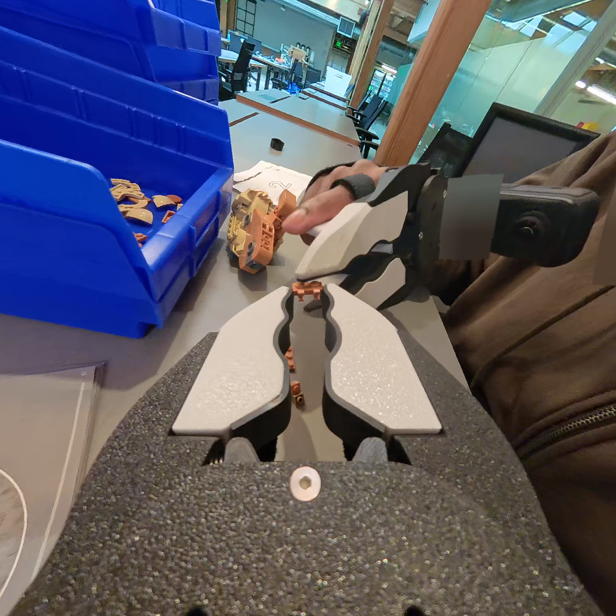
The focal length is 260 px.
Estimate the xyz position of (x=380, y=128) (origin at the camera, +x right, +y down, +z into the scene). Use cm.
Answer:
(130.0, -319.2, 460.4)

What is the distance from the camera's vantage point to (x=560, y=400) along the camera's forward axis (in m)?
0.181

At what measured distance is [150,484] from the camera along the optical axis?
5.3 cm

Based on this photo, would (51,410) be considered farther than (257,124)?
No

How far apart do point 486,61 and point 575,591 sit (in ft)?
16.295

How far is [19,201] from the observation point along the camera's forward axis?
11.5cm

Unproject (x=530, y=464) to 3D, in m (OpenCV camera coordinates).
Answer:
(0.163, 0.115, 0.189)

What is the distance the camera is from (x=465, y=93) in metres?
3.424

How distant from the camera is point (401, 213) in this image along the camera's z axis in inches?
6.55

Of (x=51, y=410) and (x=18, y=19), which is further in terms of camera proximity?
(x=18, y=19)

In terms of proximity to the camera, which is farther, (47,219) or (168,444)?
(47,219)

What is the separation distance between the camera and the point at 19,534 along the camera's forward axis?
0.366 feet

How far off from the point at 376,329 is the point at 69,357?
203 millimetres

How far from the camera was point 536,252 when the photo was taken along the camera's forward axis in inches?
6.41

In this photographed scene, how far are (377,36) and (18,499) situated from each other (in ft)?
20.613

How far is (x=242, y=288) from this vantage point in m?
0.272

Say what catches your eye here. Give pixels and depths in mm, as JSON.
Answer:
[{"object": "table", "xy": [206, 300], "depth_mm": 247}]

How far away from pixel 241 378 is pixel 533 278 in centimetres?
30.4
